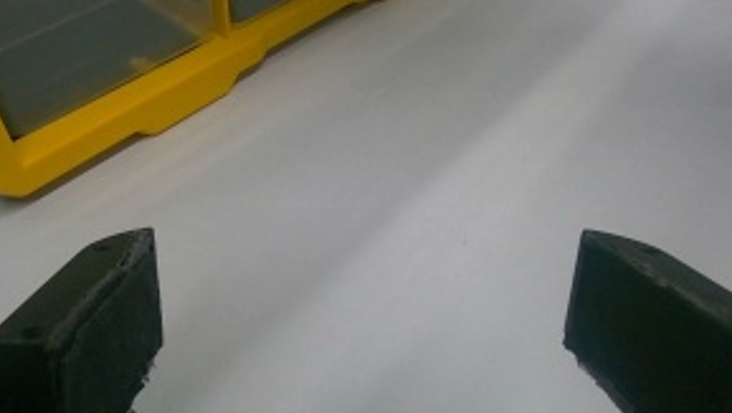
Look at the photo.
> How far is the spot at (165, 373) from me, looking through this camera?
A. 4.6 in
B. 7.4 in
B.
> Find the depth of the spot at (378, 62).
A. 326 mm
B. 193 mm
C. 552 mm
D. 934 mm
A.
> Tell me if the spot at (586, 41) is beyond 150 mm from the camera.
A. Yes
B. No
A.
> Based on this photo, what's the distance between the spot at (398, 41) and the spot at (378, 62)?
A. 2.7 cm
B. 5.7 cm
A.
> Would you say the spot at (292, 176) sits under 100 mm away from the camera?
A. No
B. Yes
A.
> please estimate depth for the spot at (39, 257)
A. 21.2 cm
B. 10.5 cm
A.
